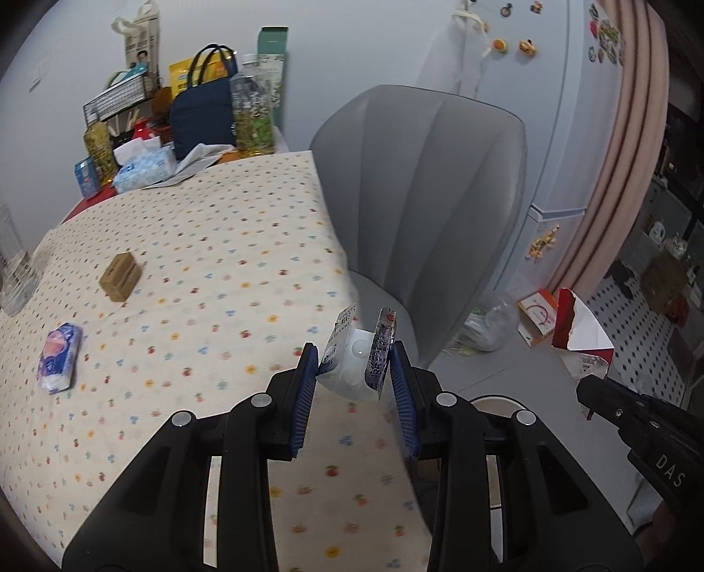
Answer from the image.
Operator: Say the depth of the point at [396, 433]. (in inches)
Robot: 6.3 inches
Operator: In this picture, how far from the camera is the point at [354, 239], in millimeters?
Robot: 654 millimeters
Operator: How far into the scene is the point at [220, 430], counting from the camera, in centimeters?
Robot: 6.8 centimeters
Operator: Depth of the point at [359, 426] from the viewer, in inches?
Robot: 6.0 inches
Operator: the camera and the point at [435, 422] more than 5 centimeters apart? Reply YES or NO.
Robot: YES
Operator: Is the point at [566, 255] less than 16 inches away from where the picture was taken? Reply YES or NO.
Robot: NO
